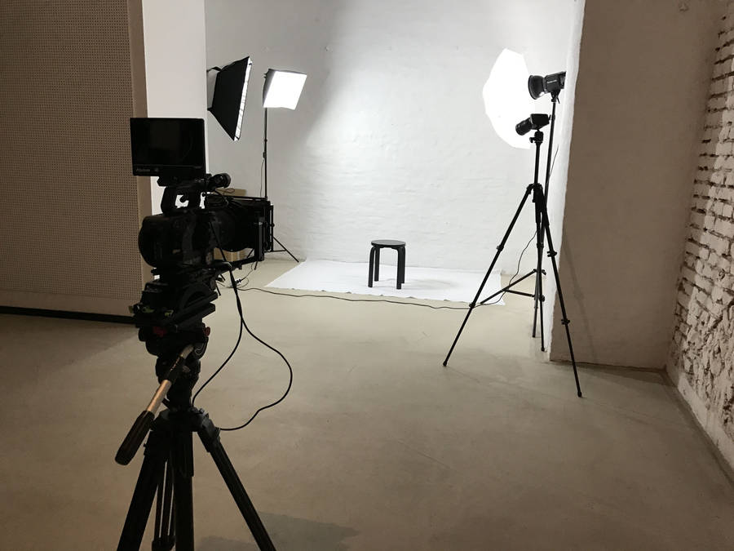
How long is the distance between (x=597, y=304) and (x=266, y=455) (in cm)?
189

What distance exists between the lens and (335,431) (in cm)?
228

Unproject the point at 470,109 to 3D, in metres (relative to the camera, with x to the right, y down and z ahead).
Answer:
(0.94, -1.50, 5.18)

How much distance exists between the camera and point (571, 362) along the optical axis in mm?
3094

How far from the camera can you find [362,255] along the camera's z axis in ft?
18.5

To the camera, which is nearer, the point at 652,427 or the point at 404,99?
the point at 652,427

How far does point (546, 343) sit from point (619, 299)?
49cm

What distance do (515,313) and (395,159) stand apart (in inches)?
81.2

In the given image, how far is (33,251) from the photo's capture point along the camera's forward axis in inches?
138

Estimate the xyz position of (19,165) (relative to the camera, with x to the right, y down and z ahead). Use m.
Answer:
(-2.07, -0.66, 3.42)

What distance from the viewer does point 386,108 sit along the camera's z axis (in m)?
5.32

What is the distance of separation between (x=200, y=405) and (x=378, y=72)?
383cm

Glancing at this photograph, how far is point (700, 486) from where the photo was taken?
198cm

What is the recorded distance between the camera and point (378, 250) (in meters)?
4.70

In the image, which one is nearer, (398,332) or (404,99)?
(398,332)

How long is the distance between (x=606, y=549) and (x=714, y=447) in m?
0.89

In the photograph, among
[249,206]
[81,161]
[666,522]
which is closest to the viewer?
[249,206]

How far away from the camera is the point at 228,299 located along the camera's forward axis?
4.14 meters

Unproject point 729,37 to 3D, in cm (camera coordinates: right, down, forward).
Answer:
(157, -103, 248)

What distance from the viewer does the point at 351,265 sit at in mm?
5508

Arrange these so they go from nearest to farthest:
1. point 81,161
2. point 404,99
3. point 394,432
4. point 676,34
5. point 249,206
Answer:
point 249,206 < point 394,432 < point 676,34 < point 81,161 < point 404,99

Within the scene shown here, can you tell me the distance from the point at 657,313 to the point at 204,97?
10.3 ft

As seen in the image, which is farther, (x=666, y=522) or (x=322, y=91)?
(x=322, y=91)
